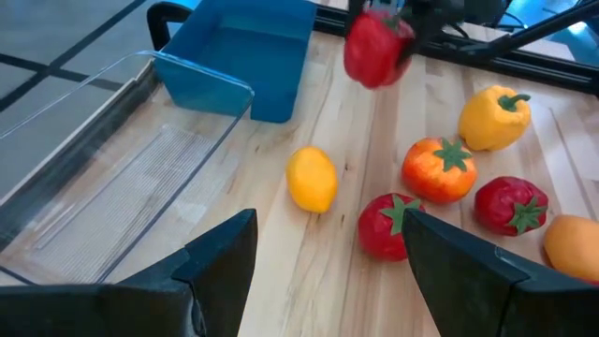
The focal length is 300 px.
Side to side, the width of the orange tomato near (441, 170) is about 8cm.
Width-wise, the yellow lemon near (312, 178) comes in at 5cm.
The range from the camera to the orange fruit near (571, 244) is 31cm.
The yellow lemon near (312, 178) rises 5cm from the table.
